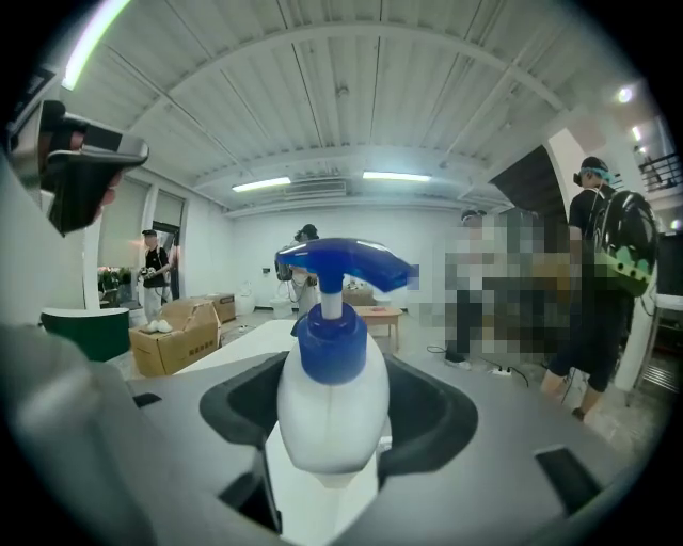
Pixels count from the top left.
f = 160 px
Q1. Of the spot at [403, 340] and the spot at [222, 260], which sits deeper in the scene?
A1. The spot at [222, 260].

Q2. What depth would a depth sensor at the camera report for the spot at [319, 235]? Roughly is fine.
A2. About 3.6 m.

Q3. Is the spot at [399, 351] less than 0.8 m out from the lens? True or false?
A3. False.

